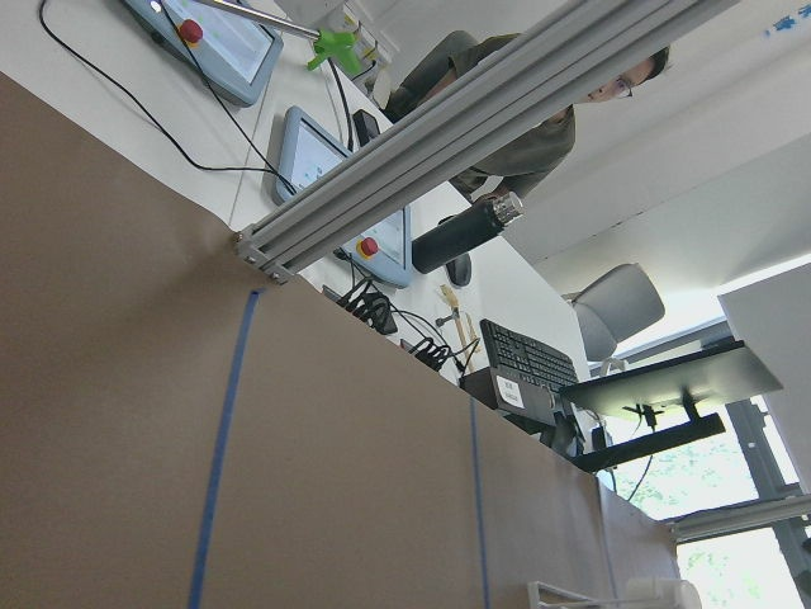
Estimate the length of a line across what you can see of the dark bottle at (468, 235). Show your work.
Physical span ≈ 6.7 cm
Edges: (456, 216), (475, 247)
Span in the image = √((475 - 456)² + (247 - 216)²) = 36 px
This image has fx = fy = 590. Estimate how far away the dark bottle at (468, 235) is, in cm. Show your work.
Depth = focal length × physical span / span in the image = 590 × 6.7 / 36 = 109.8 cm
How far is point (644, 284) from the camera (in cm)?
231.3
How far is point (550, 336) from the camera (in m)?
1.572
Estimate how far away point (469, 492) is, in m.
0.776
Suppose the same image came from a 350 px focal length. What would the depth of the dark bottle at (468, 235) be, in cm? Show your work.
Depth = focal length × physical span / span in the image = 350 × 6.7 / 36 = 65.1 cm
